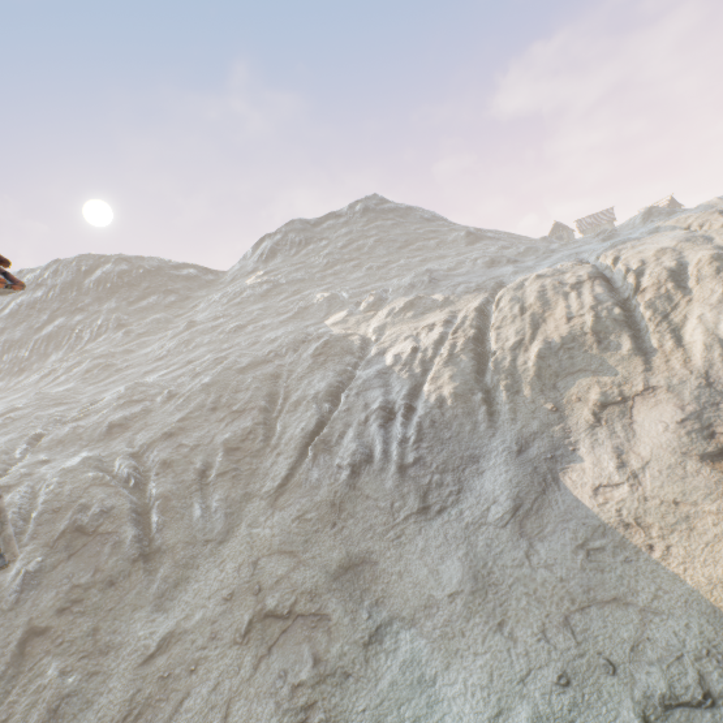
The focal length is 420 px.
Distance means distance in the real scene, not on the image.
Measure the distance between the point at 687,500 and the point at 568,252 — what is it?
143ft

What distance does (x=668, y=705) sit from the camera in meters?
9.93

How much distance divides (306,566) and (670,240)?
115 feet

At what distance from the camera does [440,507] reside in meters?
19.5

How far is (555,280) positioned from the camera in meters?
34.2

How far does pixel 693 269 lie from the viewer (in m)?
26.1

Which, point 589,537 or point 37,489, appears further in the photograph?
point 37,489

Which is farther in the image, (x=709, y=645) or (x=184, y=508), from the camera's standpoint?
(x=184, y=508)

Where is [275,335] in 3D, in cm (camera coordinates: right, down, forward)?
(-1051, -313, 5079)

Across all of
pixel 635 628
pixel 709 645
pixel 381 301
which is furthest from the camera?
pixel 381 301

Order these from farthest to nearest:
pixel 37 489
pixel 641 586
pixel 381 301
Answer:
pixel 381 301
pixel 37 489
pixel 641 586

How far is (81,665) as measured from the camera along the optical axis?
1595 cm

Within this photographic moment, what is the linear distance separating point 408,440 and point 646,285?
18620 millimetres

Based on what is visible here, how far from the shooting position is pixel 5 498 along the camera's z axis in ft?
84.2

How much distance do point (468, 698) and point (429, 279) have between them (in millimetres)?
46141

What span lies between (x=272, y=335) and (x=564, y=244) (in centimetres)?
4240

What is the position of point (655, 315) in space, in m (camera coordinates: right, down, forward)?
(17.19, -2.64, 24.63)

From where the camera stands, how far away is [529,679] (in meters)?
11.7

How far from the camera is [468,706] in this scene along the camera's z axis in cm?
1151

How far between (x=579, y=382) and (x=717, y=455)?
782 cm

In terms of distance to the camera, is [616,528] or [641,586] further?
[616,528]

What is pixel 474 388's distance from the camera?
26.4 meters

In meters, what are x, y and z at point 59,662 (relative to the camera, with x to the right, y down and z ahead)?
(-11.95, 11.90, 16.05)
